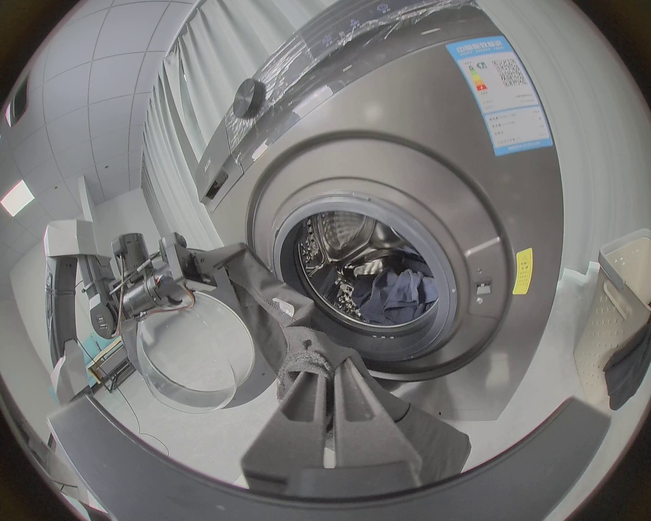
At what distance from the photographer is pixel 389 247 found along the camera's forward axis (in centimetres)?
50.8

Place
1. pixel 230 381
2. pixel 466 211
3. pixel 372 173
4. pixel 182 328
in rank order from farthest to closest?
pixel 230 381, pixel 182 328, pixel 372 173, pixel 466 211

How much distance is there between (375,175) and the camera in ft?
0.577

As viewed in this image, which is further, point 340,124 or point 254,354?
point 254,354

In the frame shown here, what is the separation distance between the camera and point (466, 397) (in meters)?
0.239

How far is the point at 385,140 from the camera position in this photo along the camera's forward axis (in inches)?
5.81

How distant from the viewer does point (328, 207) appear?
218 mm

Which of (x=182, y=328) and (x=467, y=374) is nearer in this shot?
(x=467, y=374)

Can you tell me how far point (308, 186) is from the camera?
228 millimetres

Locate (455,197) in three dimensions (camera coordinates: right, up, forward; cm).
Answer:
(12.5, 6.0, 14.1)

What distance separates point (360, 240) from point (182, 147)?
151.6cm

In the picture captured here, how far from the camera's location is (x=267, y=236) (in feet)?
1.060

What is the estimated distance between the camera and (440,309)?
20.2cm

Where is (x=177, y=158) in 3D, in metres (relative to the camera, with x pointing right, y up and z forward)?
(-1.247, 0.851, 1.072)

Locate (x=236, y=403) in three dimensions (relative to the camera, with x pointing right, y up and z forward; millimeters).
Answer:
(-249, -400, 371)

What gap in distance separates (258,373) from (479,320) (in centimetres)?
47.8

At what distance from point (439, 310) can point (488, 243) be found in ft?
0.345

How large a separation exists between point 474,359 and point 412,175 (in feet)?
0.915

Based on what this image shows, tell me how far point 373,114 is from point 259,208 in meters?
0.232

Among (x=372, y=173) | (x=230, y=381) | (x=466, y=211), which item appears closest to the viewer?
(x=466, y=211)

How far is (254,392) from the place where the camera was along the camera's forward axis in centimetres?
39.3

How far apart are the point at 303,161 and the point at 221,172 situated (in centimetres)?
18.3

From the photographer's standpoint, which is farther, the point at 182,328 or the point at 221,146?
the point at 182,328
